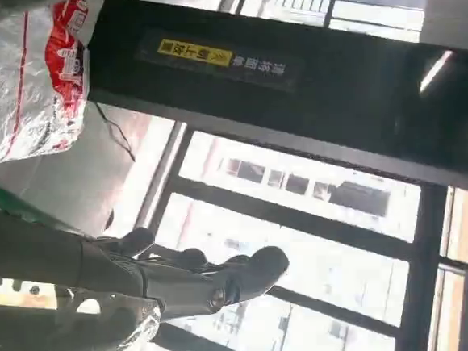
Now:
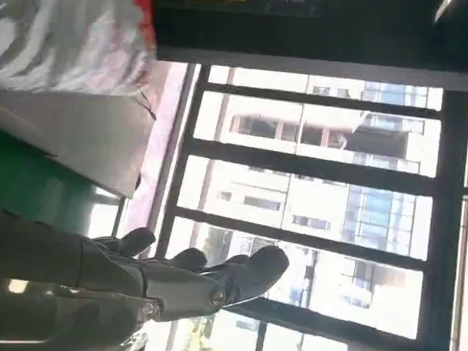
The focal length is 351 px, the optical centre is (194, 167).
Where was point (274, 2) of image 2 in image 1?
[255, 72]
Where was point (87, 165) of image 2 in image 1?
[52, 205]
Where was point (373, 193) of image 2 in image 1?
[352, 251]
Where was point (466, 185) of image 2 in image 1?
[442, 254]
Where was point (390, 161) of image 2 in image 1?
[371, 220]
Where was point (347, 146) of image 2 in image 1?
[331, 199]
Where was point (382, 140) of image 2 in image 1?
[364, 197]
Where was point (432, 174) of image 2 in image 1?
[410, 239]
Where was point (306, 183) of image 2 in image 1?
[287, 232]
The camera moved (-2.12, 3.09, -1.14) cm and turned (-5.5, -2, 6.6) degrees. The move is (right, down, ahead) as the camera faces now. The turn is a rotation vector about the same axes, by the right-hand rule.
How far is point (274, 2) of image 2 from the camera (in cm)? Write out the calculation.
In image 1: (255, 72)
Lens distortion: small
With the camera's turn undone = (255, 72) rotated by (5.5, 2, -6.6) degrees = (256, 27)
Shift in y = 27 - 2 = 25 px
Pixels from centre = 27 - 167 = -140 px
Depth = (focal length * move down - pixels from centre * move ahead) / shift = (351 * 3.09 - (-140) * (-1.14)) / 25 = (1084.59 - 159.6) / 25 = 924.99 / 25 = 37.0 cm
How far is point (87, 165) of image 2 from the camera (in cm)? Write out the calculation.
In image 1: (52, 205)
Lens distortion: small
With the camera's turn undone = (52, 205) rotated by (5.5, 2, -6.6) degrees = (70, 186)
Shift in y = 186 - 165 = 21 px
Pixels from centre = 186 - 167 = 19 px
Depth = (focal length * move down - pixels from centre * move ahead) / shift = (351 * 3.09 - 19 * (-1.14)) / 21 = (1084.59 - (-21.66)) / 21 = 1106.25 / 21 = 52.7 cm
